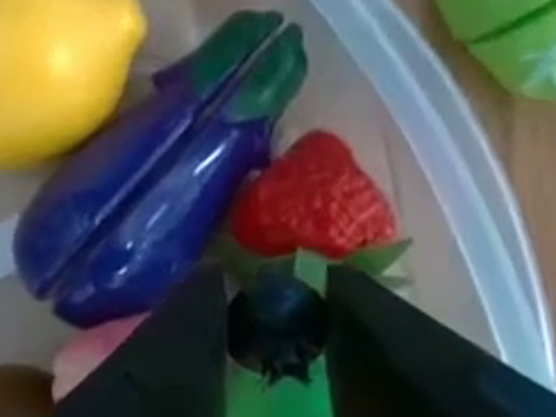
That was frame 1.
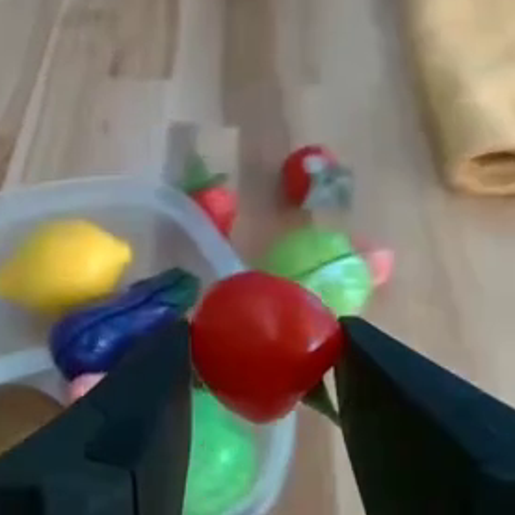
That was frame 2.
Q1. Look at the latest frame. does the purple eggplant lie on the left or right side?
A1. left

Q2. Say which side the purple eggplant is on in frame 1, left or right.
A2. left

